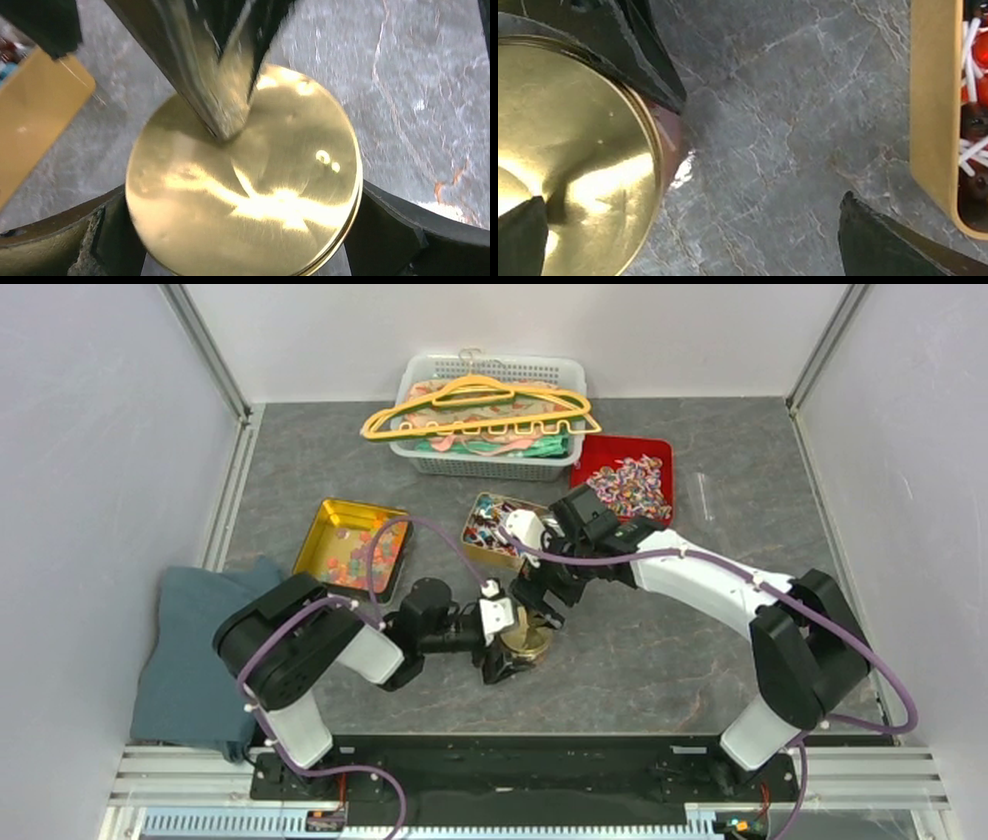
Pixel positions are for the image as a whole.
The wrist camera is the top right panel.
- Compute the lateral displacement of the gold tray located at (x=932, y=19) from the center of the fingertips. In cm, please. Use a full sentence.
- The arm's lateral step to align the jaws with the gold tray located at (x=932, y=19) is 8.0 centimetres to the right.
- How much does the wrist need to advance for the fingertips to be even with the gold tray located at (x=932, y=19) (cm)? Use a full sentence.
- The fingertips would draw level with the gold tray located at (x=932, y=19) after a forward move of 6.0 centimetres.
